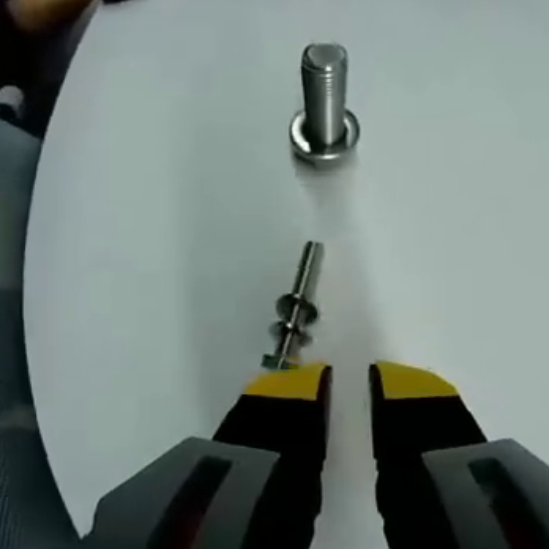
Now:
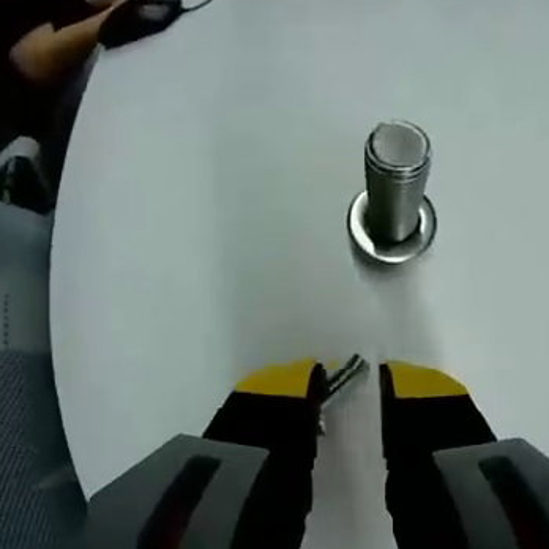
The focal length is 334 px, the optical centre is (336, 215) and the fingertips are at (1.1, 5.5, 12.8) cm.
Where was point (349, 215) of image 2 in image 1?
[292, 124]
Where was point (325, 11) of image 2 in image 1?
out of view
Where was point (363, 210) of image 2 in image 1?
[302, 124]
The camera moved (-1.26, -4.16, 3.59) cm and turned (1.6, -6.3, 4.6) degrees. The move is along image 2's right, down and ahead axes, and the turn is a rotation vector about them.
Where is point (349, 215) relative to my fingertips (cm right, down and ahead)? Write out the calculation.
Match in image 1: (292, 124)
Lens distortion: small
With the camera's turn undone = (292, 124) rotated by (-1.6, 6.3, -4.6) degrees = (322, 137)
Disparity in y = 137 - 215 = -78 px
Pixels from centre = 137 - 215 = -78 px
Depth = (focal length * move down - pixels from centre * move ahead) / disparity = (334 * (-4.16) - (-78) * 3.59) / (-78) = (-1389.44 - (-280.02)) / (-78) = -1109.42 / (-78) = 14.2 cm
Right of the camera = (x - centre x) * depth / focal length = (349 - 336) * 14.2 / 334 = 0.6 cm
Down from the camera = (y - centre y) * depth / focal length = (215 - 215) * 14.2 / 334 = 0.0 cm
From the fingertips = (right, down, depth) - fingertips = (0.6, 0.0, 14.2) - (1.1, 5.5, 12.8) = (-0.5, -5.5, 1.4) cm
Would the fingertips close on that exact spot? no
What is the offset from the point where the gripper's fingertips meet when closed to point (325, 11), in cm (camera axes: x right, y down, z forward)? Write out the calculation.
Match in image 1: out of view, so can't triangulate
Depth: about 23.3 cm
Right of the camera: about -0.9 cm
Down from the camera: about -16.4 cm
From the fingertips = (right, down, depth) - fingertips = (-0.9, -16.4, 23.3) - (1.1, 5.5, 12.8) = (-2.0, -21.9, 10.5) cm
Would the fingertips close on that exact spot? no
